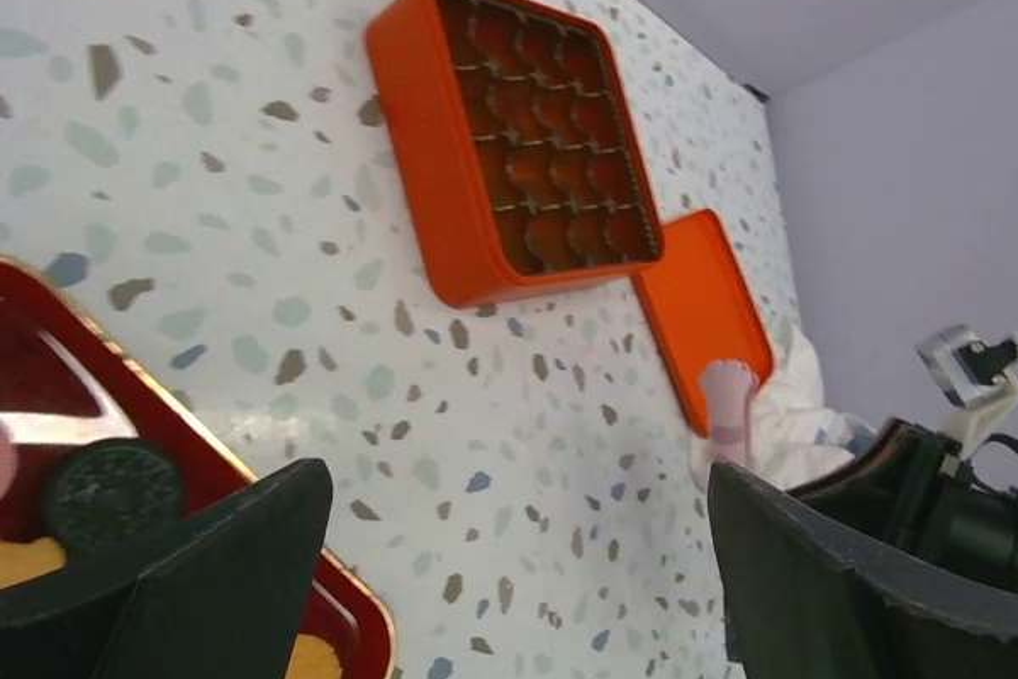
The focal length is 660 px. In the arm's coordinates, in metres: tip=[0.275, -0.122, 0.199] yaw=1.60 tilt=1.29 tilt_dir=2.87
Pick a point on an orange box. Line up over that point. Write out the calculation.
Orange box: pixel (503, 99)
Going straight down, the gripper lands at: (200, 524)
Error right in the picture ~ 0.120 m
Error up in the picture ~ 0.262 m
Picture right, in the arm's axes = (cos(yaw), sin(yaw)) = (cos(1.60), sin(1.60)) = (-0.029, 1.000)
Picture up, in the arm's axes = (-sin(yaw), cos(yaw)) = (-1.000, -0.029)
Move = error right * picture right + error up * picture up = 0.120 * (-0.029, 1.000) + 0.262 * (-1.000, -0.029) = (-0.265, 0.112) m
Target = tip + move = (0.275, -0.122) + (-0.265, 0.112) = (0.010, -0.010) m
Distance to move = sqrt((-0.265)**2 + 0.112**2) = 0.288 m
Lined up already (within 0.02 m)? 0.288 >= 0.02, so no
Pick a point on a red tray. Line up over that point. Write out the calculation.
Red tray: pixel (348, 617)
Going straight down, the gripper lands at: (200, 524)
Error right in the picture ~ 0.069 m
Error up in the picture ~ -0.037 m
Picture right, in the arm's axes = (cos(yaw), sin(yaw)) = (cos(1.60), sin(1.60)) = (-0.029, 1.000)
Picture up, in the arm's axes = (-sin(yaw), cos(yaw)) = (-1.000, -0.029)
Move = error right * picture right + error up * picture up = 0.069 * (-0.029, 1.000) + (-0.037) * (-1.000, -0.029) = (0.035, 0.070) m
Target = tip + move = (0.275, -0.122) + (0.035, 0.070) = (0.310, -0.052) m
Distance to move = sqrt(0.035**2 + 0.070**2) = 0.078 m
Lined up already (within 0.02 m)? 0.078 >= 0.02, so no
